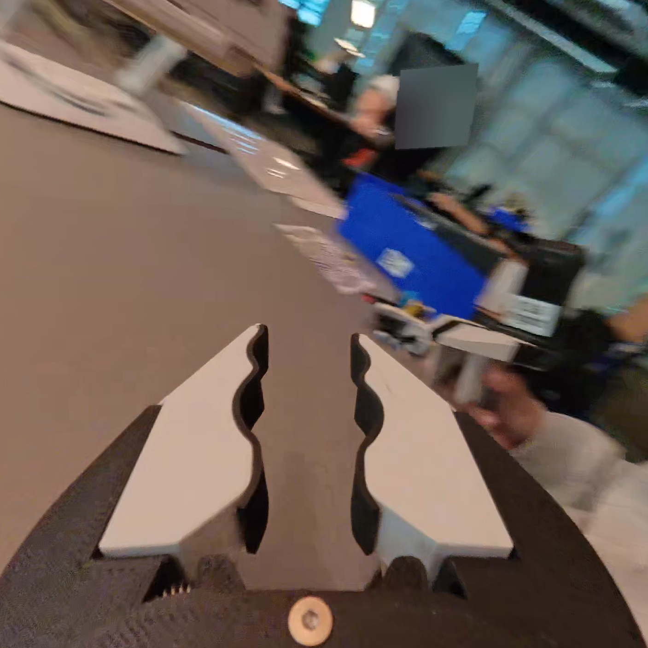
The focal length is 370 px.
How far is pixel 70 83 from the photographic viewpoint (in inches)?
18.89

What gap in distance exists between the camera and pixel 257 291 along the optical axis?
0.382 meters

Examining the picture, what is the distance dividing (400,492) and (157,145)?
55.5 centimetres

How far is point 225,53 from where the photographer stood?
46.6cm

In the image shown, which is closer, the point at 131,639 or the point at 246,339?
the point at 131,639

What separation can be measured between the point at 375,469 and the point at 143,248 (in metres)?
0.317

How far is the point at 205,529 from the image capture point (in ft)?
0.201

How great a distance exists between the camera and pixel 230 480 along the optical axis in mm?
71

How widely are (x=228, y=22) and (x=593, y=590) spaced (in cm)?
56.7

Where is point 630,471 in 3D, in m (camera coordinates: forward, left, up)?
(0.288, -0.243, -0.119)

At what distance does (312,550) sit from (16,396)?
17.3cm

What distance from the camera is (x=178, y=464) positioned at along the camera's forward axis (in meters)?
0.074

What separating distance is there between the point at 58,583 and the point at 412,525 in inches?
2.29

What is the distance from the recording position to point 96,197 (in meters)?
0.345

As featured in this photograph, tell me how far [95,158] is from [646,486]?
55.6cm

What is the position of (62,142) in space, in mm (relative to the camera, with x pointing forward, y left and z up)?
(385, 258, 175)

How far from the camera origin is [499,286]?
622mm

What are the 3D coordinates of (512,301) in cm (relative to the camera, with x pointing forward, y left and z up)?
(36.0, -17.7, 1.8)

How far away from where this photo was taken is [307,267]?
1.656 feet
